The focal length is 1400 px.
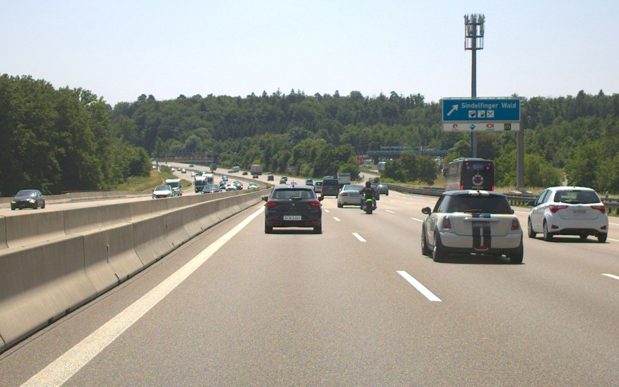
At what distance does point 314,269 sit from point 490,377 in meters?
13.3

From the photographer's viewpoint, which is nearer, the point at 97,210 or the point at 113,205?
the point at 97,210

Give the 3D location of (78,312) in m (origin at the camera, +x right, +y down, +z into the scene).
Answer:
(-2.63, 1.34, 16.00)

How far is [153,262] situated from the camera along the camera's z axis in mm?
24348

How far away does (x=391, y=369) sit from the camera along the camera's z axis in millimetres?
11540

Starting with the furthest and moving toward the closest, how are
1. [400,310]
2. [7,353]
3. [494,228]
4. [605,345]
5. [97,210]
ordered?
[97,210] → [494,228] → [400,310] → [605,345] → [7,353]

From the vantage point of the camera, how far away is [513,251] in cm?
2523

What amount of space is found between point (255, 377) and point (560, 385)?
2.35m

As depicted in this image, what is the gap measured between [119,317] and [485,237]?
35.3 ft

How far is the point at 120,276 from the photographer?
20.0 m

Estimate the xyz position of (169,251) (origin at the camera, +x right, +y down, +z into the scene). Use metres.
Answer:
(-2.73, 1.12, 27.48)

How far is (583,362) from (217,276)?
11.2m

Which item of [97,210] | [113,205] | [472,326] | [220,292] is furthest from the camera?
[113,205]

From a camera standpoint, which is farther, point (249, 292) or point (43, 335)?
point (249, 292)

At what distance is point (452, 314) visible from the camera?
16.3 meters

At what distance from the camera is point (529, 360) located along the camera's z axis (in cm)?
1221

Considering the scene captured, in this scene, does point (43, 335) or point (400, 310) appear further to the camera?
point (400, 310)

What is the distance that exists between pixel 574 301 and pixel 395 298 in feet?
7.69

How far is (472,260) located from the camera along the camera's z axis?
89.2 ft

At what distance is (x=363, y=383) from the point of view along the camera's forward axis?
35.2ft

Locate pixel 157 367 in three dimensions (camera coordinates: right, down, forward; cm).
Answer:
(-125, 143, 1157)

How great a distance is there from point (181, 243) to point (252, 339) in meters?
17.3

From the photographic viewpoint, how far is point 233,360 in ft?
39.3
